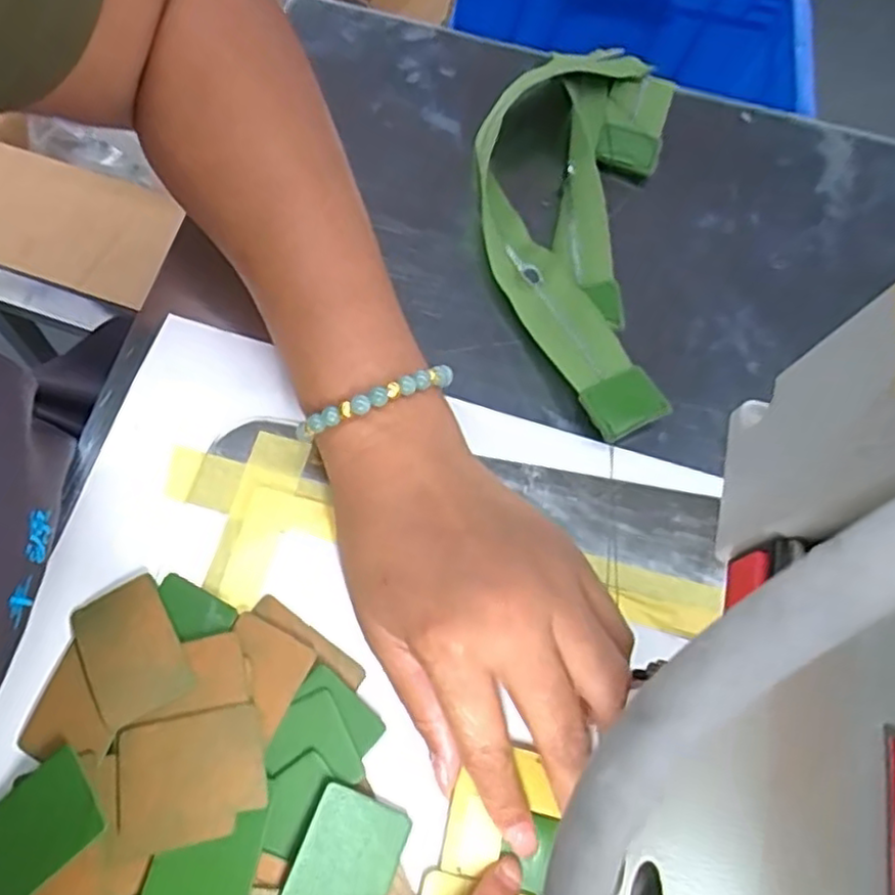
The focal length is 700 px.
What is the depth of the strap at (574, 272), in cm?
34.7
